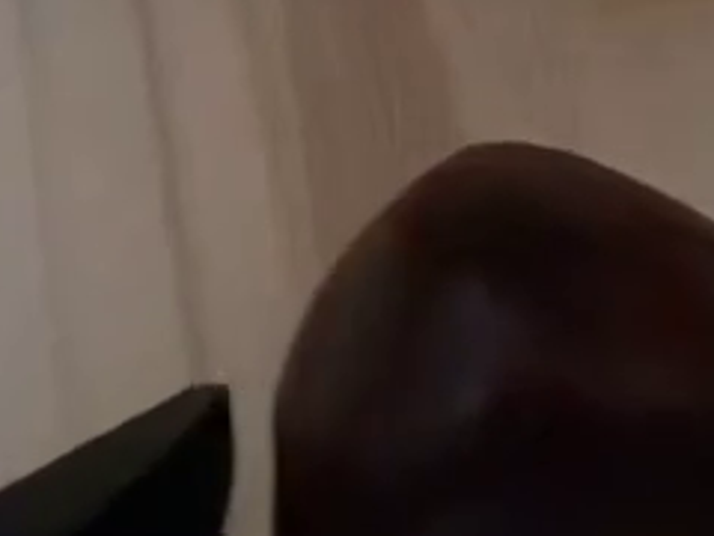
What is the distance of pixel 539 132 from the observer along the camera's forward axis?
15.3cm

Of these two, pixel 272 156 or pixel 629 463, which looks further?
pixel 272 156

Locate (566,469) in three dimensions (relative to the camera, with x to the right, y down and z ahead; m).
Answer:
(0.018, 0.017, 0.082)

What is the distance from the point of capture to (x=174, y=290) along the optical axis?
15.6 centimetres

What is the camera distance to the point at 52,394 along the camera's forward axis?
0.509ft

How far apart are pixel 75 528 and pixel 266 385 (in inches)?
3.12

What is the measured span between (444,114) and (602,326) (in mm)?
79

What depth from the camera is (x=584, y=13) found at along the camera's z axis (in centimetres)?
15.6

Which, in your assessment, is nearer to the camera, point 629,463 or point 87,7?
point 629,463

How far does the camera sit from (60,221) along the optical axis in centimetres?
16.0

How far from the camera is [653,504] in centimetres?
8.2

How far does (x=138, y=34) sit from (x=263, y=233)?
40 millimetres

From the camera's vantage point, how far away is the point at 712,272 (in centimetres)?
8.9

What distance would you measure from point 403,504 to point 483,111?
0.279 feet

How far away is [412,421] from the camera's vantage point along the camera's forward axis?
86 mm

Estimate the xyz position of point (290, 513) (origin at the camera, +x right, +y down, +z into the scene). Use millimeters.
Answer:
(-6, 24, 96)

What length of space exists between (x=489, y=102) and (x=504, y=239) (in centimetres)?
7.2

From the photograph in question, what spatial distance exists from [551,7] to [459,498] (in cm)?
9.9

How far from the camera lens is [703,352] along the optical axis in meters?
0.083

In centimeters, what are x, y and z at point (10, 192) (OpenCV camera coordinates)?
(-5.5, -1.2, 16.2)

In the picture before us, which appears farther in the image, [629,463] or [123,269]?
[123,269]
